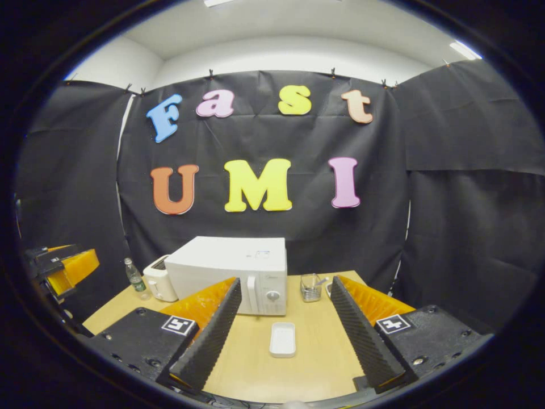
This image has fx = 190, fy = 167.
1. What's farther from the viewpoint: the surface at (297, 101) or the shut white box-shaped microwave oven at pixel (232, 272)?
surface at (297, 101)
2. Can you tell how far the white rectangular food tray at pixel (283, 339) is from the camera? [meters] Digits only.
0.401
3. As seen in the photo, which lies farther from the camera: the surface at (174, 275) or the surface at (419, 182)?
surface at (419, 182)
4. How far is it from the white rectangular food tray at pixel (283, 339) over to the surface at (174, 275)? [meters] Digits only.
0.440
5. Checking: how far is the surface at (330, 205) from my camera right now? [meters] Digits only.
0.947
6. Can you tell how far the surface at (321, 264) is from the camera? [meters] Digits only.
0.968
